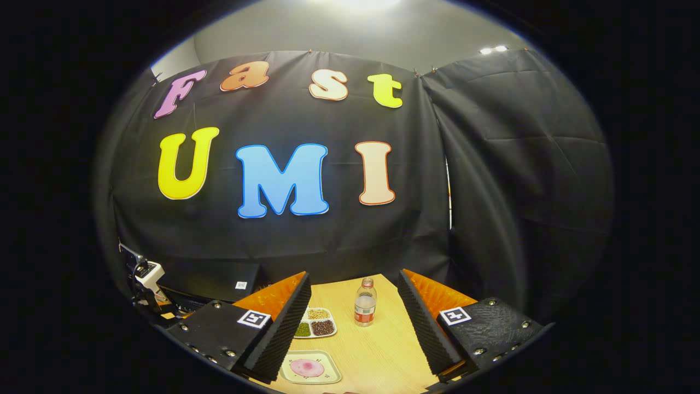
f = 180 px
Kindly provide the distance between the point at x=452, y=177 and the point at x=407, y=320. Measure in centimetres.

72.3 cm

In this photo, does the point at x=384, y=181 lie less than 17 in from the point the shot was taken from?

no

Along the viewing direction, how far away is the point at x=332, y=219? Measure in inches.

25.4 in

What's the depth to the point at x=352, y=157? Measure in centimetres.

64.9 cm

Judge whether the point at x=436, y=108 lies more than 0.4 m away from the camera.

yes

